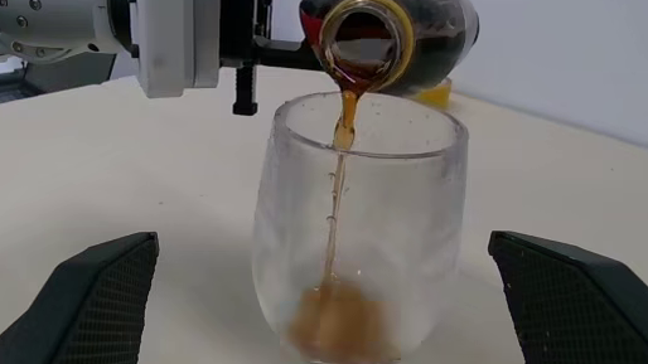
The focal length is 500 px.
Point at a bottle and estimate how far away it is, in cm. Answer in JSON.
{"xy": [390, 27], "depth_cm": 16.1}
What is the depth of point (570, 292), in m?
0.08
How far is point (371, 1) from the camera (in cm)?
15.8
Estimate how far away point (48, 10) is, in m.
0.23
